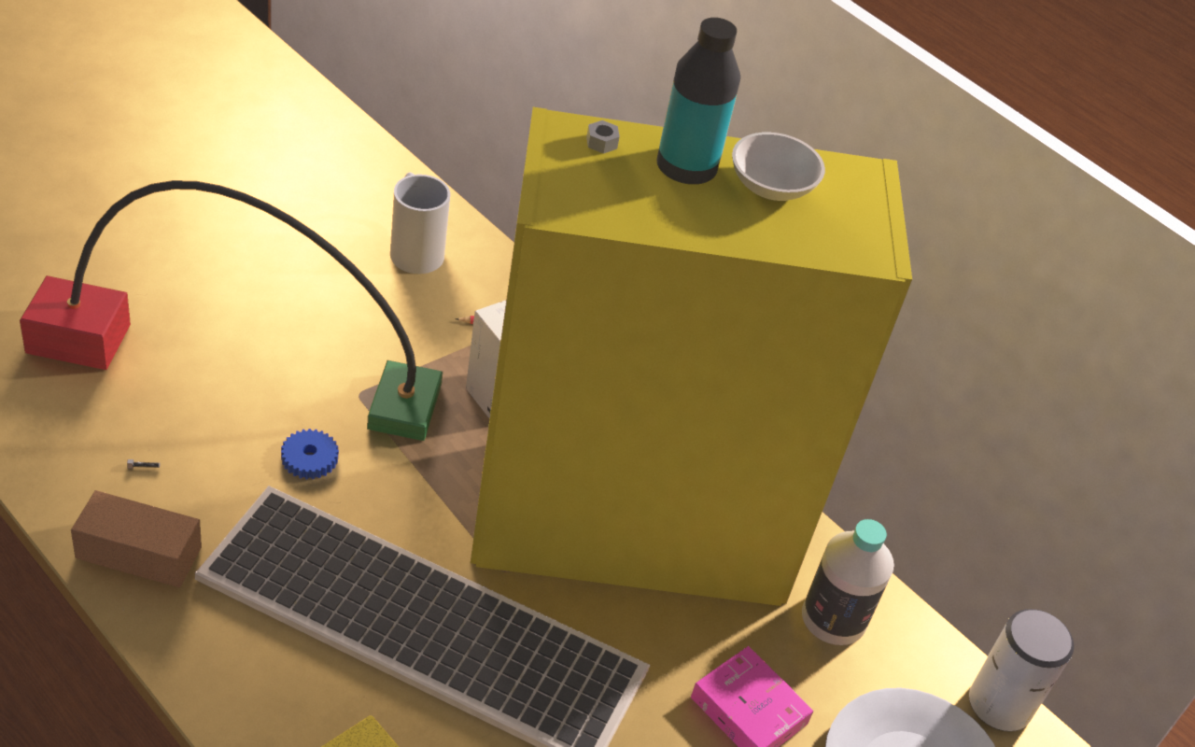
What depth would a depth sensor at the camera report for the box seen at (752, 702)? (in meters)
Approx. 1.51 metres.
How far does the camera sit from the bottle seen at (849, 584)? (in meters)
Approx. 1.54 metres.
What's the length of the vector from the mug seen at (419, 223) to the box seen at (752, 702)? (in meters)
Approx. 0.69 metres.
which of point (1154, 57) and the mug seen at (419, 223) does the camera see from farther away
Point (1154, 57).
